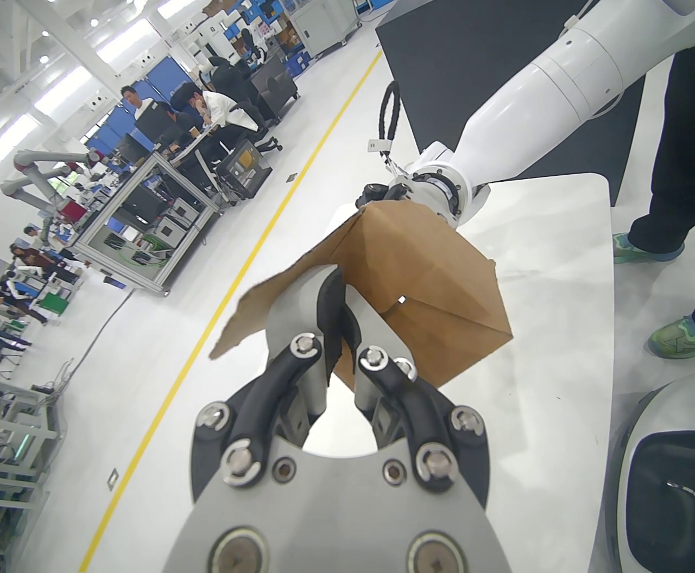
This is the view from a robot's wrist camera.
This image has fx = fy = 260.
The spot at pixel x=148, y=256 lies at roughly 104 in from the camera.
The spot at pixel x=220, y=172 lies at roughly 107 in from the camera.
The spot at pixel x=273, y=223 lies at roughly 92 in from the camera.
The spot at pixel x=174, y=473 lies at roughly 57 in from the camera.
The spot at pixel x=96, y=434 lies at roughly 83 in from the camera.
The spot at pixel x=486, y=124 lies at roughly 10 in from the camera.
